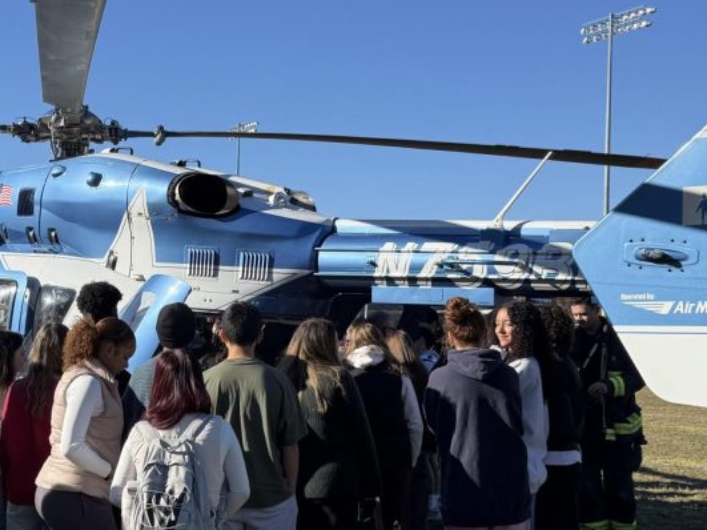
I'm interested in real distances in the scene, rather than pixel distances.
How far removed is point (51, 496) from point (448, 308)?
7.22 ft

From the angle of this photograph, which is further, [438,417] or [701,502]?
[701,502]

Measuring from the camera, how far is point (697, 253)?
567cm

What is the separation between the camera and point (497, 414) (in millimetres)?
4794

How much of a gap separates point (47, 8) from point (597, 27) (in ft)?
109

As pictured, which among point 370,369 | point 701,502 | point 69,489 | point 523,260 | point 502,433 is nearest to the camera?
point 69,489

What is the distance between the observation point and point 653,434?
16741 mm

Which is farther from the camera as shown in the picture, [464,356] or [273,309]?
[273,309]

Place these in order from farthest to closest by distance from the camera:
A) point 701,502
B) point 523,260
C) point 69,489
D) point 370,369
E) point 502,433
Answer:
1. point 701,502
2. point 523,260
3. point 370,369
4. point 502,433
5. point 69,489

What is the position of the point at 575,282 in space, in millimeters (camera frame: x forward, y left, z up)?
(7193, -1553, -136)

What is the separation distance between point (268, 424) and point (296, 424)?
0.14 m

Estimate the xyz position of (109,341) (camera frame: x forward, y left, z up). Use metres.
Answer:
(4.13, 1.06, -0.33)

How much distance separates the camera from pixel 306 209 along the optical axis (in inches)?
327

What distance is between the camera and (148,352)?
22.5 feet

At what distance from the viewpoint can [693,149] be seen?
571cm

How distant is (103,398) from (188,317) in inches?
22.9

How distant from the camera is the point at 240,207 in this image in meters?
7.89

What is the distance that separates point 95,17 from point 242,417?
136 inches

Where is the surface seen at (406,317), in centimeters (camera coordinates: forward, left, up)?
(823, -42, -44)

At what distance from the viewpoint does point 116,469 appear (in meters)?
3.86

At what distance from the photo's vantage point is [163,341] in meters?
4.32

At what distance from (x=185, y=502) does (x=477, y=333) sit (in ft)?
6.52

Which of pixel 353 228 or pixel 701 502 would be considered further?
pixel 701 502
